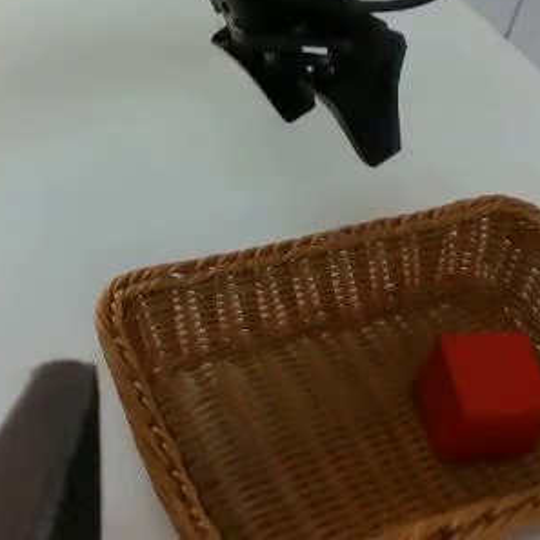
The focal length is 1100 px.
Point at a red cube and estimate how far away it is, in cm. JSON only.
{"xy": [488, 393], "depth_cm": 56.5}
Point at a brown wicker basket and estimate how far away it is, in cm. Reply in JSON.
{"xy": [171, 357], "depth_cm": 61.7}
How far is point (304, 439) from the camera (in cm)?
59.6
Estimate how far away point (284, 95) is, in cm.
65.6
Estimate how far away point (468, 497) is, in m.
0.581
